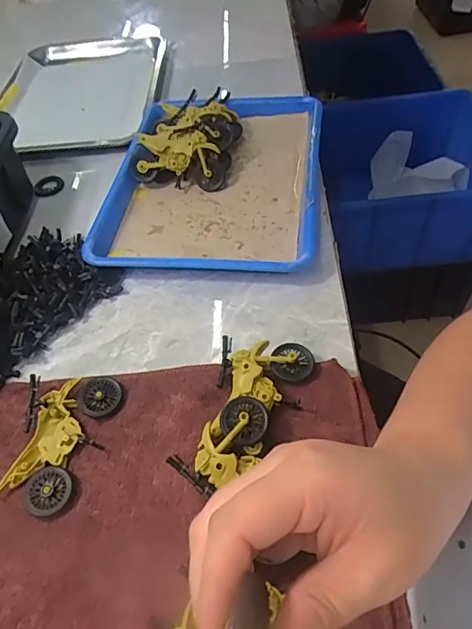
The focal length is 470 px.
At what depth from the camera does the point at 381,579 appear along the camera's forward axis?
0.17 metres

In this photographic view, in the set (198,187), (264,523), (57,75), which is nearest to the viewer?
(264,523)

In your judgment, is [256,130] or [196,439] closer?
[196,439]

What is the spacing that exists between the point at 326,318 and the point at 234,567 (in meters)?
0.32

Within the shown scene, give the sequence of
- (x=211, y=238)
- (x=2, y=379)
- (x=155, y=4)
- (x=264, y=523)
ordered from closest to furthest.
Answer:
(x=264, y=523)
(x=2, y=379)
(x=211, y=238)
(x=155, y=4)

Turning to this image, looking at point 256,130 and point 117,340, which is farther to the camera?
point 256,130

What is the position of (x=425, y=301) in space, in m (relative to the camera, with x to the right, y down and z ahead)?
(0.538, -0.038, 1.350)

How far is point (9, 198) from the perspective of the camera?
0.57 meters

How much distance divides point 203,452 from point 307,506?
19.6 cm

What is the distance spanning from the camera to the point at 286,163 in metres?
0.61

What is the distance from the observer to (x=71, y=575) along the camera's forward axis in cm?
33.4

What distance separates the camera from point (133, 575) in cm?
32.8

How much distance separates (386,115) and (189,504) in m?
1.20

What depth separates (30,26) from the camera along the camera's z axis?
1.23 m

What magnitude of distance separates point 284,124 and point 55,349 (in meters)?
0.44

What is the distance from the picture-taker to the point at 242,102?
67.8cm

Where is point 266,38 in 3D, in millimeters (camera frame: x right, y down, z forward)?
(55, -489, 841)

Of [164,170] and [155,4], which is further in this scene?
[155,4]

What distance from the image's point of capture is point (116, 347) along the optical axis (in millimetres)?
462

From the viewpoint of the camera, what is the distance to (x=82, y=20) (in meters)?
1.23

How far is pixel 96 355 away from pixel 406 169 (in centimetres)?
112.7

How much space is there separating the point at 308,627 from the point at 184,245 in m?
0.44

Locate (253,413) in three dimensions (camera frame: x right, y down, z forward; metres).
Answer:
(0.014, 0.077, 0.370)
